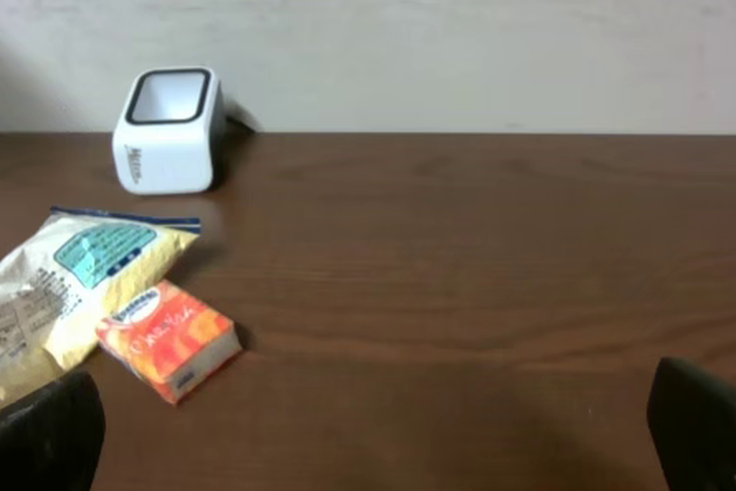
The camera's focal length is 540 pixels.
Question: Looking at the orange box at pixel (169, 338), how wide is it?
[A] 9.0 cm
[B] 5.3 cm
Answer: B

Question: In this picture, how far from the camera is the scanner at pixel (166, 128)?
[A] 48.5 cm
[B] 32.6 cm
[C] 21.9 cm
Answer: A

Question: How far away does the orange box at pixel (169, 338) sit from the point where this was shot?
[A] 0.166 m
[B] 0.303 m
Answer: B

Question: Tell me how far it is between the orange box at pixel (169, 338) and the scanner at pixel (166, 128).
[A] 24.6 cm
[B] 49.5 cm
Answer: A

